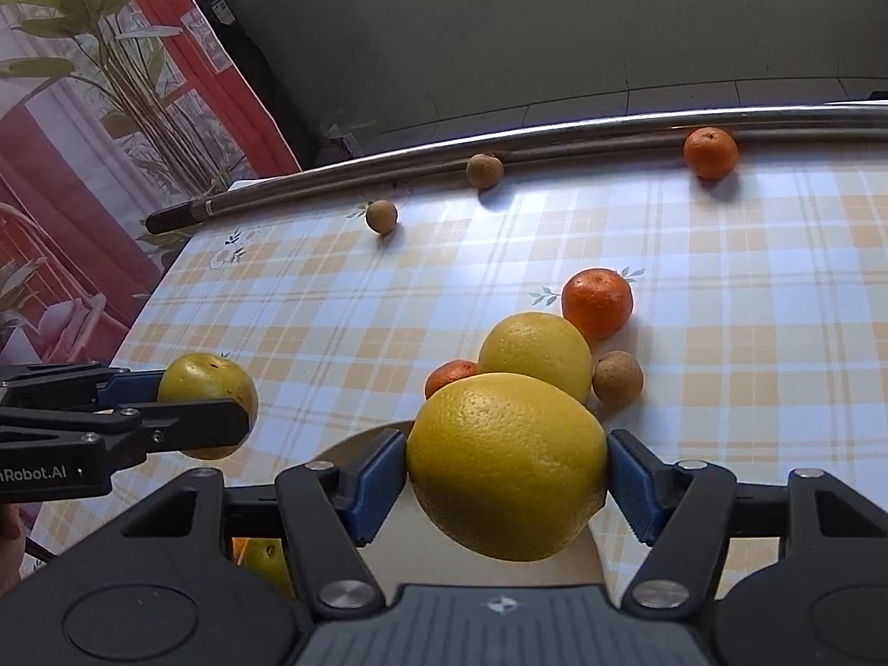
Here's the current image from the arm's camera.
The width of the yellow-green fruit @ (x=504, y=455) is 47 millimetres.
